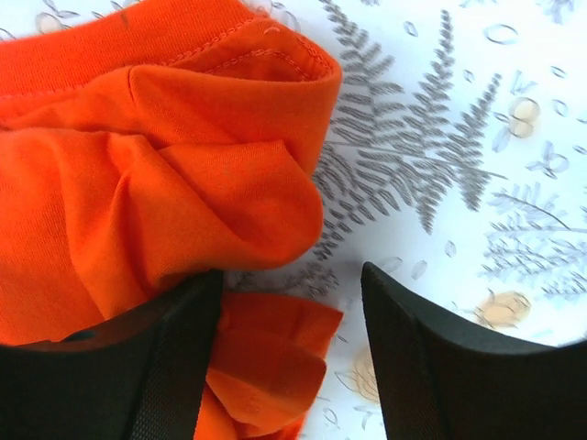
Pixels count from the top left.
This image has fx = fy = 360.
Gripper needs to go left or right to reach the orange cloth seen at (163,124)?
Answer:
left
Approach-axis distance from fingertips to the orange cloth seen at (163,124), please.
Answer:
1.4 centimetres
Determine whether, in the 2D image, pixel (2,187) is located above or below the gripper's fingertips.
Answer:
above
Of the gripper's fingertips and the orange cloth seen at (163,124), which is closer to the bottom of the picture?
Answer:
the gripper's fingertips
